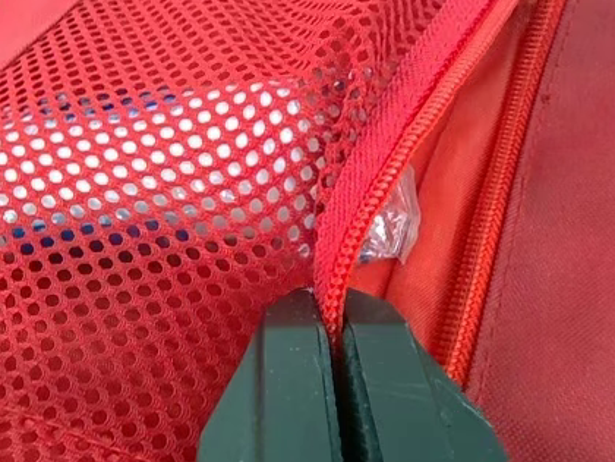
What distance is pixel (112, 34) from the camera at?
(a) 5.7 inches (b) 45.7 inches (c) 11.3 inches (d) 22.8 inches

(a)

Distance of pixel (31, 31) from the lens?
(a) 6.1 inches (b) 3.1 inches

(a)

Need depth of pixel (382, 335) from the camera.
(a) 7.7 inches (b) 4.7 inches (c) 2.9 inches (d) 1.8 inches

(c)

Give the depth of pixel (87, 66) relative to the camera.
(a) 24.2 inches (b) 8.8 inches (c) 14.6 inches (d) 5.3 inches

(d)

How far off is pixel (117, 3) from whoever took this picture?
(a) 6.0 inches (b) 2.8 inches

(a)

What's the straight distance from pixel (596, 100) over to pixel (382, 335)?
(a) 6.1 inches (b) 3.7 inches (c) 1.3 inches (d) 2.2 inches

(b)

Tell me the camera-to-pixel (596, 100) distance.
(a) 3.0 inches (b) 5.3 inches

(b)

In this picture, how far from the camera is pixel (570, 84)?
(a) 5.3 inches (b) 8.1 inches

(a)

